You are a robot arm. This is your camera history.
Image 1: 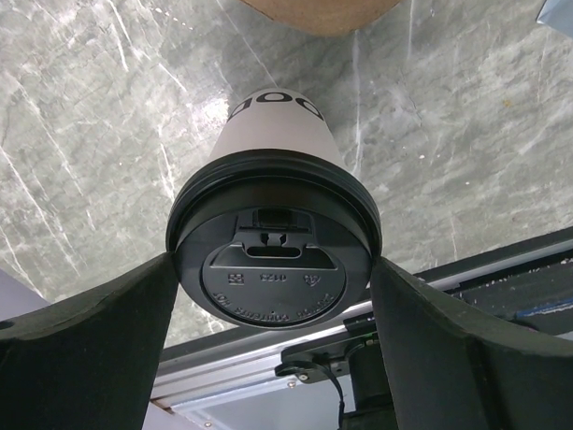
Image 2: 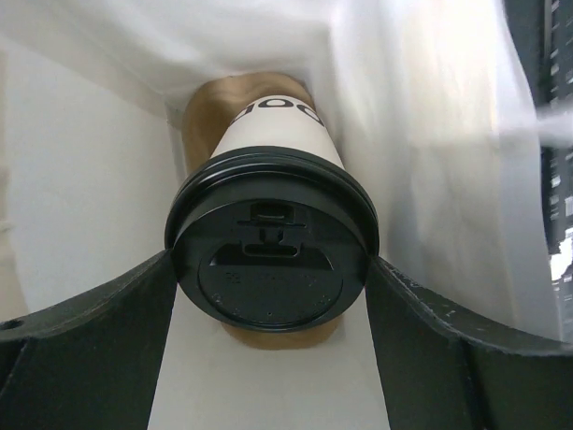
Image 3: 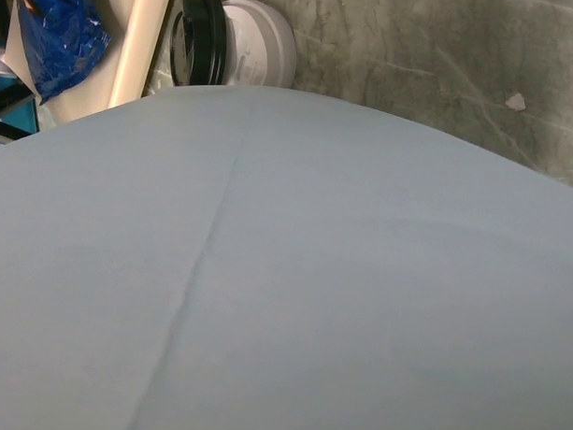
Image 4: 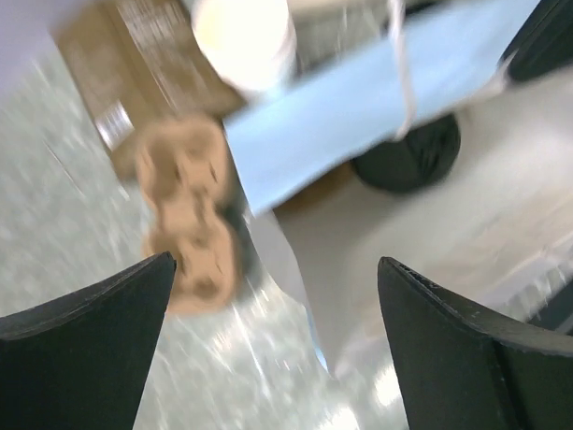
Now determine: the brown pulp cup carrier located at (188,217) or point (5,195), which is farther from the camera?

Probably point (5,195).

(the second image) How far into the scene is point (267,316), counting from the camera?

Close to 15.9cm.

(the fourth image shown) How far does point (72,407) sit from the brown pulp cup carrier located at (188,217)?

Around 32.1cm, point to point.

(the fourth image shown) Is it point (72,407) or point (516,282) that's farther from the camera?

Point (516,282), it's more distant.

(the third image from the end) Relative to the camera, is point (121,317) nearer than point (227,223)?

yes

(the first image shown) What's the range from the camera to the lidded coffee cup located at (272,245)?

13.5cm.

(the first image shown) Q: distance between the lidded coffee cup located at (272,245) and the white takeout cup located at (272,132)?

4.8cm or so.

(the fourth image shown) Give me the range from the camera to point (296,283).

18.5cm or so.

